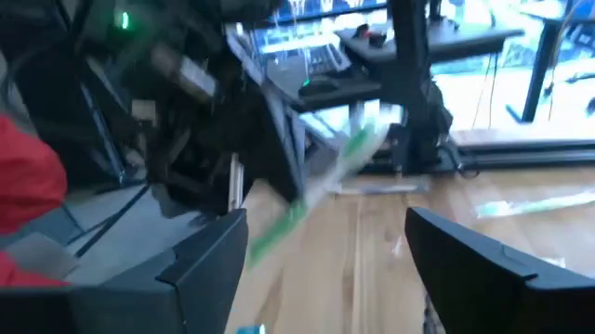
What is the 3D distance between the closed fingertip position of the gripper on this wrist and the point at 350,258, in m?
0.363

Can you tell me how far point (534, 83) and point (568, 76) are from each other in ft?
2.097

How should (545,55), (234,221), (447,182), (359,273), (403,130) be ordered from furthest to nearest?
(545,55) > (403,130) > (447,182) > (359,273) > (234,221)

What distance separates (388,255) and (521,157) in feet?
1.145

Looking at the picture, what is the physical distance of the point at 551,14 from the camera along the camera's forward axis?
203.9cm

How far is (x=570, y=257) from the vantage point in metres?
0.390

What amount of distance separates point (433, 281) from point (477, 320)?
0.062 ft

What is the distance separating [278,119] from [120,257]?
6.672ft

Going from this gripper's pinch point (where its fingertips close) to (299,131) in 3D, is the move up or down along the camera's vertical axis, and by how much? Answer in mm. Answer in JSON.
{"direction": "up", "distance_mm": 47}

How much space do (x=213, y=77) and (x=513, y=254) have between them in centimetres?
18.7

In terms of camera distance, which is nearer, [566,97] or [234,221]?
[234,221]

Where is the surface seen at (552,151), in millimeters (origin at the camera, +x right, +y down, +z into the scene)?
(477, -31, 574)

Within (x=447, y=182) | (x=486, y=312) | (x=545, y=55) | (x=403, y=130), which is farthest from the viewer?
(x=545, y=55)

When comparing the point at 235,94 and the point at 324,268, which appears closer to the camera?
the point at 235,94

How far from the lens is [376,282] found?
407mm

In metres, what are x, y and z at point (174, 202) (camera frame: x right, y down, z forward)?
(-0.596, 0.160, 1.390)

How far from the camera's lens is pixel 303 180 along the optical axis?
0.646ft

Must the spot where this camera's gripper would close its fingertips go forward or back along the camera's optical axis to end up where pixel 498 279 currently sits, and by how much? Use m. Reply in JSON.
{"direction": "back", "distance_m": 0.046}

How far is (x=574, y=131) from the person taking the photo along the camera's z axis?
62.5 cm

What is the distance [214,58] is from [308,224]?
14.82 inches

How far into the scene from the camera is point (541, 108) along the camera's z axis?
2.482 metres

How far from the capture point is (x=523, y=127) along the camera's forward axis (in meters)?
0.675

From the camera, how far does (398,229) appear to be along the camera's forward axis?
18.99 inches

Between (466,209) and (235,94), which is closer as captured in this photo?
(235,94)

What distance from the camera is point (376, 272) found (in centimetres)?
42.0

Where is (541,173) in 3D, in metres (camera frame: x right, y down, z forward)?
(0.431, 0.009, 0.542)

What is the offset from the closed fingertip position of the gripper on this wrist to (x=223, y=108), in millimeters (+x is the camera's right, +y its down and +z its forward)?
(-65, -59, 95)
